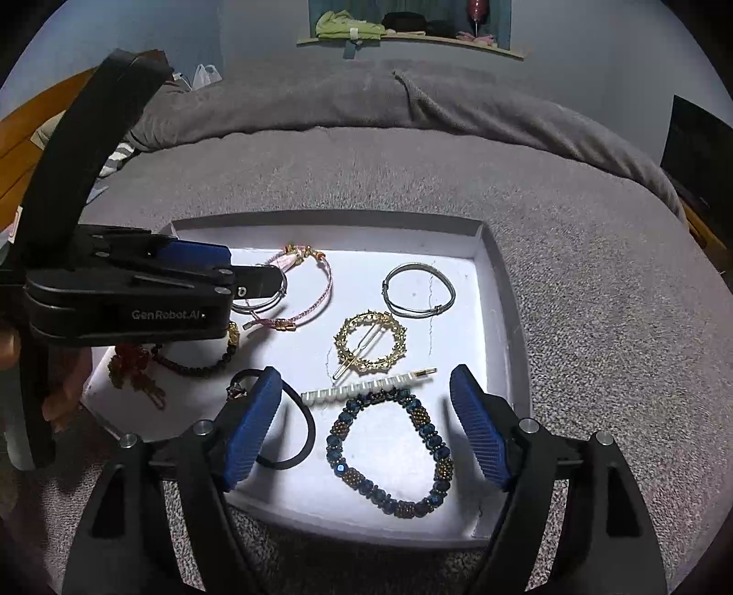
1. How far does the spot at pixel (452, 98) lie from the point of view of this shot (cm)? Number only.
44.1
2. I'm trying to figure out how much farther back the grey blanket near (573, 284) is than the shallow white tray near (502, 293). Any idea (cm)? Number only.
3.7
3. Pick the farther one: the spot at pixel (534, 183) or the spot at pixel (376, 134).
spot at pixel (376, 134)
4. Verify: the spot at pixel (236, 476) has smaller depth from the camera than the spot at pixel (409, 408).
Yes.
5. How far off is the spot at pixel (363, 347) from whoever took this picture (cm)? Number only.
15.9
